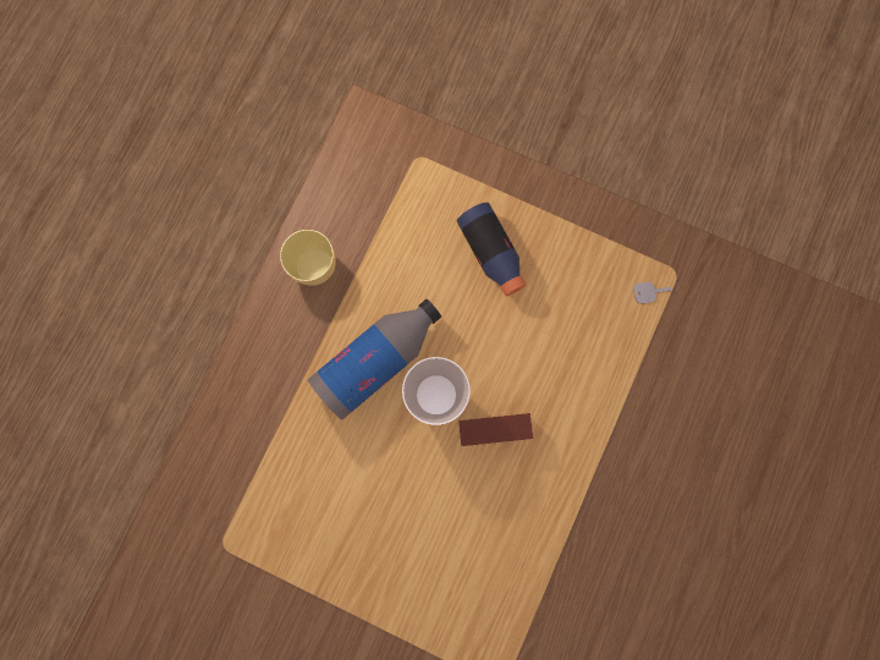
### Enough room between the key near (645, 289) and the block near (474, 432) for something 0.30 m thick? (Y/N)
N.

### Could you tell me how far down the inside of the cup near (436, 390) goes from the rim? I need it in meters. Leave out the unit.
0.08

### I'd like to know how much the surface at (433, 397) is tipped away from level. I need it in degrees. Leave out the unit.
0

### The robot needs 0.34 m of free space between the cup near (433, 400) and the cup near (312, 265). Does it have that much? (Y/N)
N.

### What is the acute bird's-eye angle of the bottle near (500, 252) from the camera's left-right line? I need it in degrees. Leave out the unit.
63

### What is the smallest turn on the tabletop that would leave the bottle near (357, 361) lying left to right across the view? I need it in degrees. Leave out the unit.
41

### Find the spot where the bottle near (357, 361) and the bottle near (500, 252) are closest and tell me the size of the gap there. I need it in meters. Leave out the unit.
0.08

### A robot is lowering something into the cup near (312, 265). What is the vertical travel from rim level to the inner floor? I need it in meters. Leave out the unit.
0.05

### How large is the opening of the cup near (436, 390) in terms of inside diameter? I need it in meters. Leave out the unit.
0.07

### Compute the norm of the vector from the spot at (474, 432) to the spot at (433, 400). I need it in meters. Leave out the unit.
0.07

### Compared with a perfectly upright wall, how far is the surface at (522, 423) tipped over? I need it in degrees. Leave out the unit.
90

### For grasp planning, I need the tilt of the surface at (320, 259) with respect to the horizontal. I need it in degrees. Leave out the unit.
1

